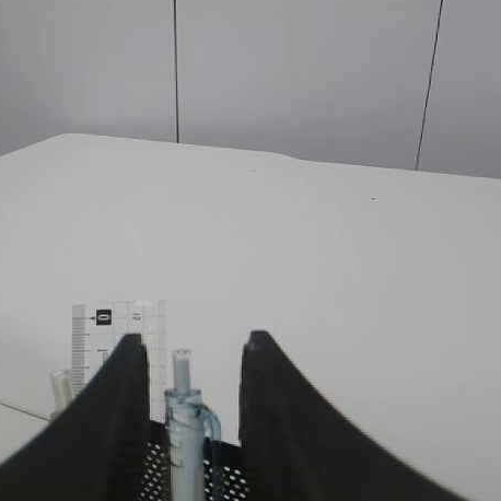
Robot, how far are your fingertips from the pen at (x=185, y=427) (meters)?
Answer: 0.017 meters
